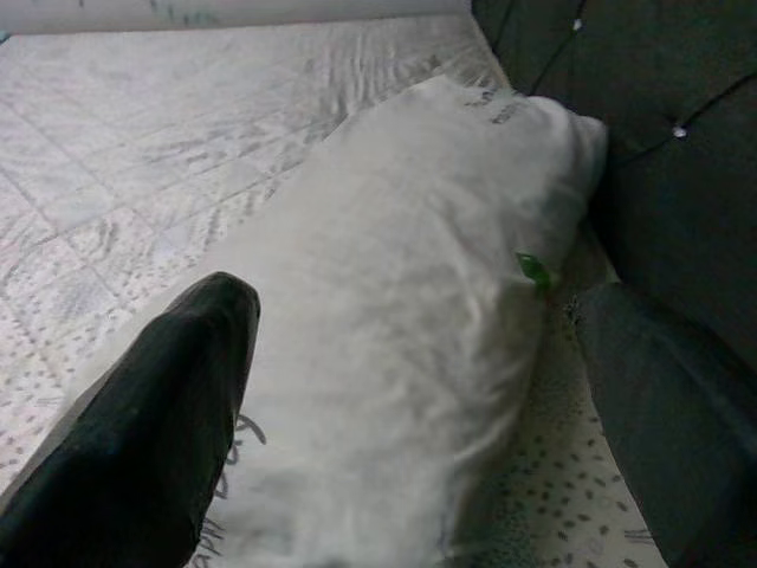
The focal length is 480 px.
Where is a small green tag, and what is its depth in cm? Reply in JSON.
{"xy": [535, 271], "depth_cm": 40.8}
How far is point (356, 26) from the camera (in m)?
1.182
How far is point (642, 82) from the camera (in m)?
0.491
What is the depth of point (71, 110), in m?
0.949
